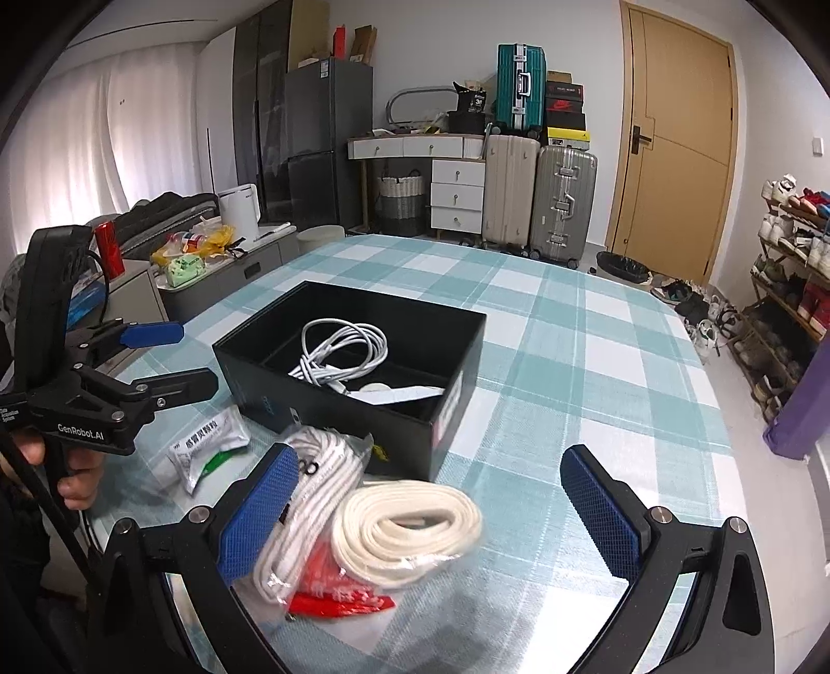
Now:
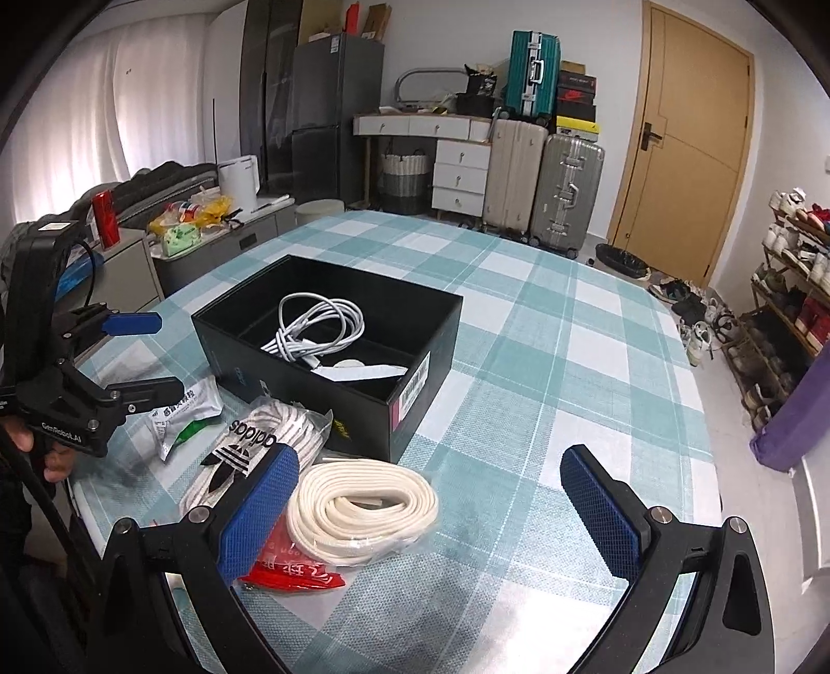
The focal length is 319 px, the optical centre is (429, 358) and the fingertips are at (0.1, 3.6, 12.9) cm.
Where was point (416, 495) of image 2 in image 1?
[460, 512]
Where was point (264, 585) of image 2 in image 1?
[311, 614]
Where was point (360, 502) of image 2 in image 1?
[405, 523]
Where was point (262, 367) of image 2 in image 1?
[290, 394]
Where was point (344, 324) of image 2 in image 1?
[370, 348]
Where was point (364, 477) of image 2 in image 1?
[407, 498]
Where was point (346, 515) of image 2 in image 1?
[393, 536]
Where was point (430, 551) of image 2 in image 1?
[475, 566]
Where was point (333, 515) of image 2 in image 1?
[380, 537]
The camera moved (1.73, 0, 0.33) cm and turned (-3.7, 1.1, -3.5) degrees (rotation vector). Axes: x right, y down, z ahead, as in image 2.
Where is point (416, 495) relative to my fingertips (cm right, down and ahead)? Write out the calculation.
In image 1: (460, 512)
Lens distortion: too large to triangulate
Estimated depth: about 17.4 cm
Right of the camera: about -0.8 cm
Down from the camera: about 8.0 cm
Offset = (right, down, depth) - fingertips = (-0.8, 8.0, 17.4) - (0.1, 3.6, 12.9) = (-0.9, 4.4, 4.5) cm
Between the fingers? no
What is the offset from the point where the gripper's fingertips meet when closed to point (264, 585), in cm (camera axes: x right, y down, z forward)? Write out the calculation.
In image 1: (311, 614)
Lens distortion: too large to triangulate
Estimated depth: about 12.4 cm
Right of the camera: about -9.1 cm
Down from the camera: about 12.5 cm
Offset = (right, down, depth) - fingertips = (-9.1, 12.5, 12.4) - (0.1, 3.6, 12.9) = (-9.2, 8.9, -0.5) cm
Between the fingers? no
